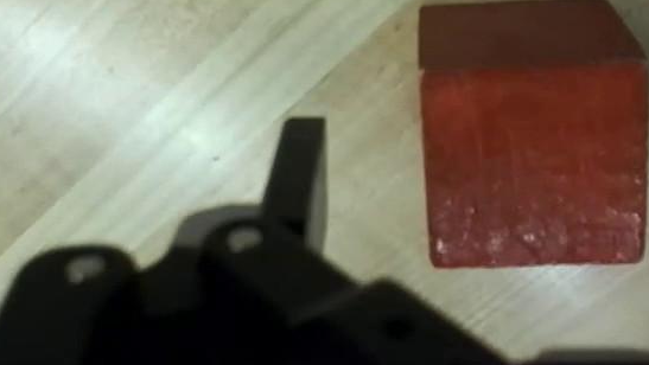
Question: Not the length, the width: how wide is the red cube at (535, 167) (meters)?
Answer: 0.049

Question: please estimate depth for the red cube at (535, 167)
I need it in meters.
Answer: 0.192

